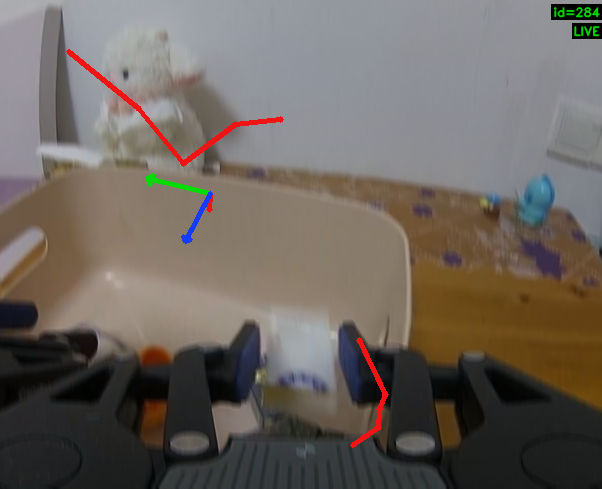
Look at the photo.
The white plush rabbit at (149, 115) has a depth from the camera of 17 in.
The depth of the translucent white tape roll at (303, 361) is 11 in.
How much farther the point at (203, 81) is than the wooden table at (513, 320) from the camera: 8 in.
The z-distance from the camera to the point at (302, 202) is 10 in.
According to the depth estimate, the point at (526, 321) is 13 in from the camera.
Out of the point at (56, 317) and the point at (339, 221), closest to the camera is the point at (339, 221).
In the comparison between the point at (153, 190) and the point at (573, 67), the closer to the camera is the point at (153, 190).
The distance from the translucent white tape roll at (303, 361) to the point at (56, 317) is 9 in.
